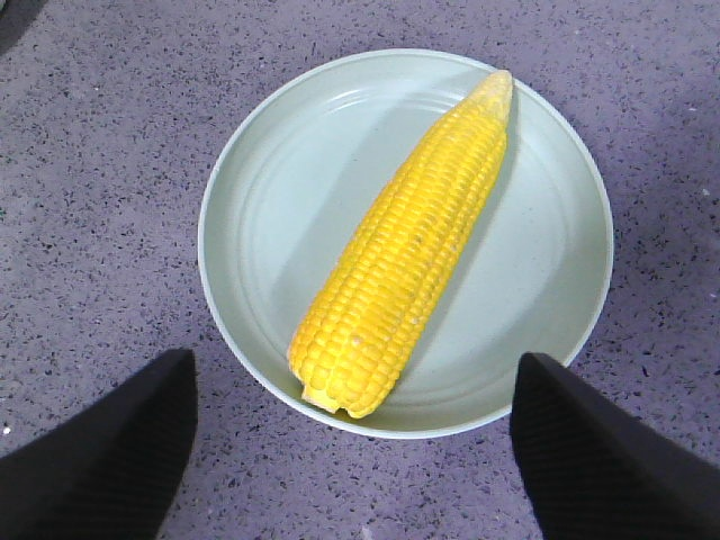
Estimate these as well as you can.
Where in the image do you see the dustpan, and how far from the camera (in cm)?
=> I can't spot any dustpan.
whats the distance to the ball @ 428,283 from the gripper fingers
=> I can't answer that: there isn't a ball in the photo.
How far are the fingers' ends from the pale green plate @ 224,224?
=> About 17.4 cm
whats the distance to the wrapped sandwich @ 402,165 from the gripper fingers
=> This photo doesn't show any wrapped sandwich.
